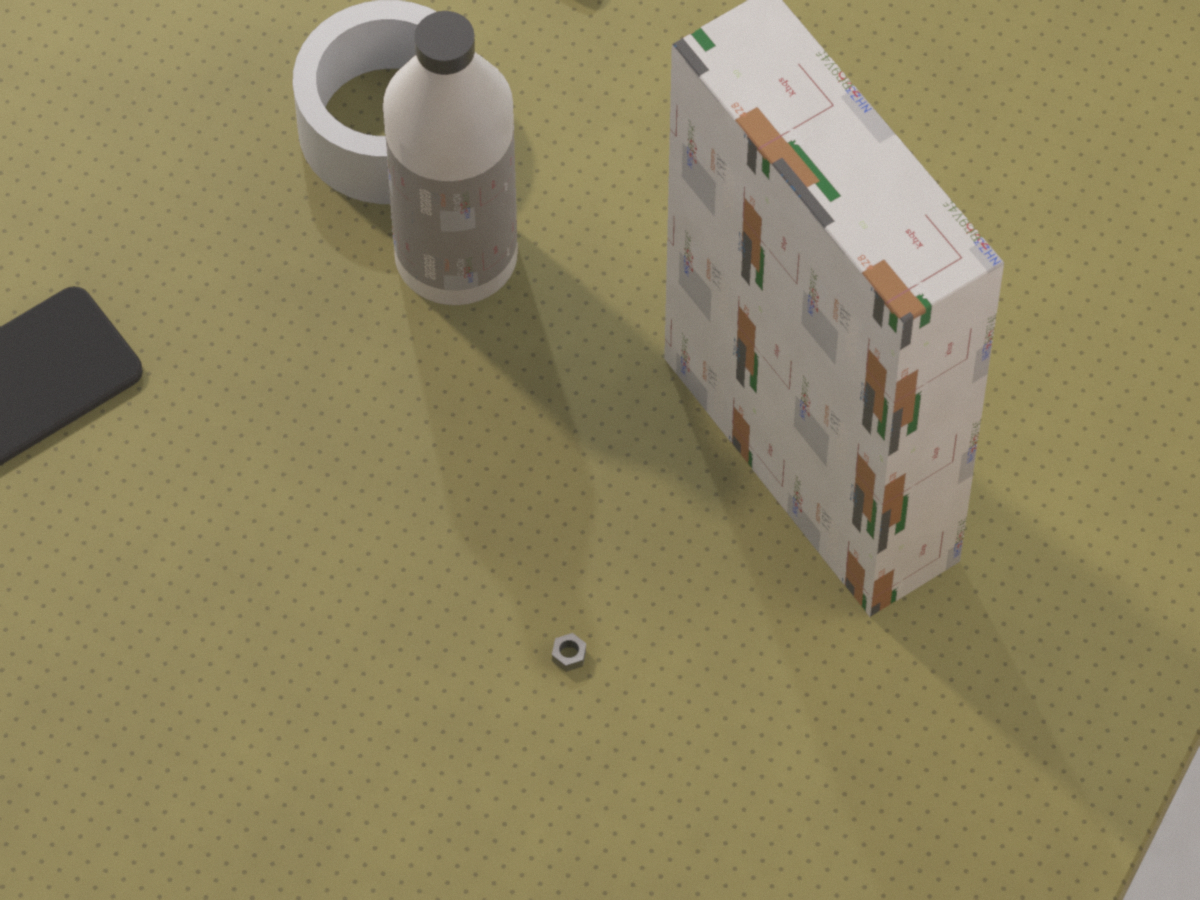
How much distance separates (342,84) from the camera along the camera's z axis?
2.52 m

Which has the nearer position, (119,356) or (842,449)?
(842,449)

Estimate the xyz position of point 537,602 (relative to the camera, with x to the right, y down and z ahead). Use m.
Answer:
(-0.032, 0.079, 2.369)

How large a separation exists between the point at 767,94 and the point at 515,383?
1.063ft

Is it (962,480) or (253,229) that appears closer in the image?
(962,480)

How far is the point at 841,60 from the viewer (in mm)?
2531

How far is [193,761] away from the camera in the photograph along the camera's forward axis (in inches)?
91.54

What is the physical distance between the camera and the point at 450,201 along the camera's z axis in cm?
236.4

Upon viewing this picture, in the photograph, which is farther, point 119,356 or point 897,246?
point 119,356

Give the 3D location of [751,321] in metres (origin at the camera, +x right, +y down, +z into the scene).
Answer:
(0.075, -0.064, 2.285)

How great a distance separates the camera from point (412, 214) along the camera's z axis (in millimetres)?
2388

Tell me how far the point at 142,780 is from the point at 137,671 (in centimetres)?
6.2

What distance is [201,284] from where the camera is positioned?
2462mm

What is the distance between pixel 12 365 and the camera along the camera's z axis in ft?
7.96

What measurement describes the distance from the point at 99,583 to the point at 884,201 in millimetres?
494

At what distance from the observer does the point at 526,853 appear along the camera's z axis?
2.30 meters
